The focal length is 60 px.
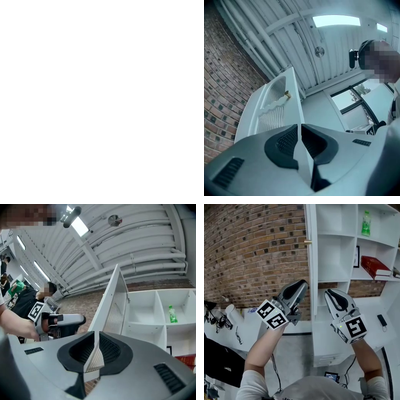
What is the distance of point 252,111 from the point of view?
0.291 m

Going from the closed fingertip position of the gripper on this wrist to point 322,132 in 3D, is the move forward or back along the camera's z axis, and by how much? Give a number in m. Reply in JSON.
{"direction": "back", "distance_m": 0.037}

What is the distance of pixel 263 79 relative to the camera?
2.947 feet

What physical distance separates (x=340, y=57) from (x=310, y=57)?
0.892 meters

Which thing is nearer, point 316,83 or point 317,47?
point 317,47

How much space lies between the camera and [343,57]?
4.228ft

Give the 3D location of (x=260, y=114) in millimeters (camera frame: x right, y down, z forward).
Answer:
(-215, 86, 251)

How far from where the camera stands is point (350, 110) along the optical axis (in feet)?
4.730

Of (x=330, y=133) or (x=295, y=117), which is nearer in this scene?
(x=330, y=133)

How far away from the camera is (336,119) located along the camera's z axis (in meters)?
1.200

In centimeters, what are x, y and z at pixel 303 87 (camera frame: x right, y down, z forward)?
(6.0, -34.5, 194.2)

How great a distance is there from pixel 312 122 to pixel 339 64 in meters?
1.843

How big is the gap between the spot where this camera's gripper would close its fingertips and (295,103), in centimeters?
8.6

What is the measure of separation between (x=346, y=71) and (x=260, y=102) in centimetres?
247.2

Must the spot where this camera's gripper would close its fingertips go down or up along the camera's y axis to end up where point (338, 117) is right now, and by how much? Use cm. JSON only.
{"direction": "down", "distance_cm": 40.5}

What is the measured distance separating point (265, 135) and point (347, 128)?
1.503 meters

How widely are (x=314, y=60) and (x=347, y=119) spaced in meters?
1.853

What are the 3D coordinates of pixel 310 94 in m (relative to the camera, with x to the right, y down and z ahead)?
(0.284, -0.120, 1.892)

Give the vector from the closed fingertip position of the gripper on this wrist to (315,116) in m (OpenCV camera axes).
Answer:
(0.351, 0.416, 1.331)

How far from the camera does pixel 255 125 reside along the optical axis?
226mm

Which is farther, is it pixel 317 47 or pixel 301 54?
pixel 301 54

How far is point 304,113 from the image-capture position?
162.2 centimetres

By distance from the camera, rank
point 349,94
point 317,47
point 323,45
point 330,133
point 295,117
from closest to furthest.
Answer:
point 330,133 → point 295,117 → point 317,47 → point 323,45 → point 349,94

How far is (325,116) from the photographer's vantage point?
1337mm

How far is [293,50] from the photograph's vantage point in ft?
3.513

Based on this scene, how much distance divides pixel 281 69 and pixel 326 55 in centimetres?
118.4

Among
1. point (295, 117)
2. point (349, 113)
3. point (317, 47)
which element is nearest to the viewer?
point (295, 117)
